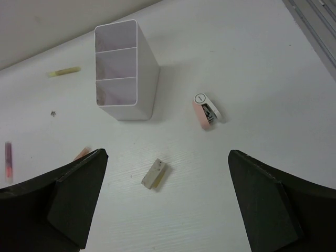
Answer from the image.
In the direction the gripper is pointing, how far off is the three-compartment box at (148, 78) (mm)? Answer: 270 mm
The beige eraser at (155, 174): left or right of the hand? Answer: Left
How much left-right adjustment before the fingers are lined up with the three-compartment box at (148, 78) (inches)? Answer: 1.5 in to the left
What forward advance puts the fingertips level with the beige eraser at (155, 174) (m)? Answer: 0.093 m
